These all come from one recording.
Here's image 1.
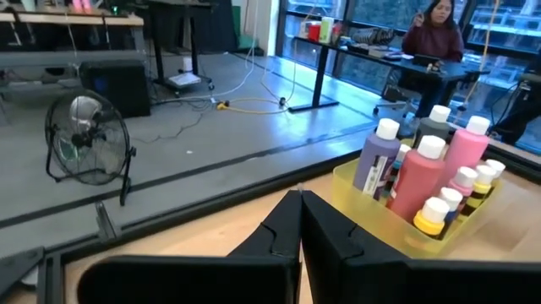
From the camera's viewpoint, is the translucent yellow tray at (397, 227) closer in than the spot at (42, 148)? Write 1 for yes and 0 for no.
1
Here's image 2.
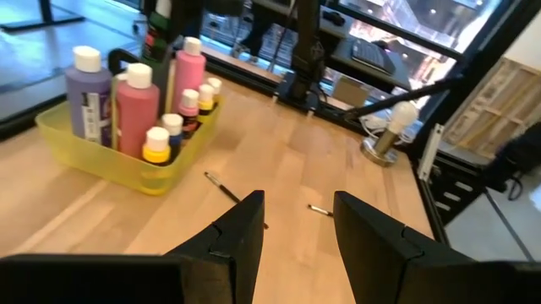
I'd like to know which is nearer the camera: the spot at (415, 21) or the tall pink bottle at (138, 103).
tall pink bottle at (138, 103)
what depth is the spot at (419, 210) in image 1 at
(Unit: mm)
355
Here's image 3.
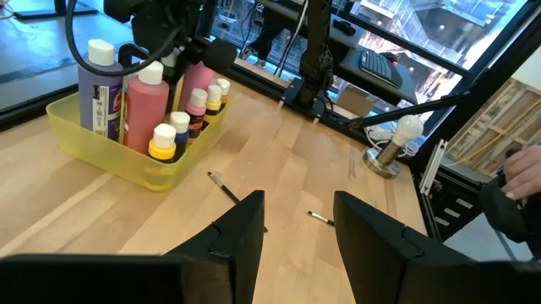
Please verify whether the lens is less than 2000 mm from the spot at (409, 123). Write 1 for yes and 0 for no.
1
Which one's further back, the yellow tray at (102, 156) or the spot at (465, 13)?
spot at (465, 13)
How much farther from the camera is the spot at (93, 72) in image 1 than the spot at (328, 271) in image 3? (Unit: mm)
1809
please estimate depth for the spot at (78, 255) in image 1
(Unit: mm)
333
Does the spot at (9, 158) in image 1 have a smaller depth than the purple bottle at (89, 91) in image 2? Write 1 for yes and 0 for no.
0
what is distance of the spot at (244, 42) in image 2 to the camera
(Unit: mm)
3135
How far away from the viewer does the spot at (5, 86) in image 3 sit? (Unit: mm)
1588
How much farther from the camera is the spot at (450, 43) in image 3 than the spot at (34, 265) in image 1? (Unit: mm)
2805
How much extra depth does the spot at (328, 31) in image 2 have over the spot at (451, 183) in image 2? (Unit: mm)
300
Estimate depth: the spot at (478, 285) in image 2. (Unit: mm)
40
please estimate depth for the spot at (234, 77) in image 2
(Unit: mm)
770
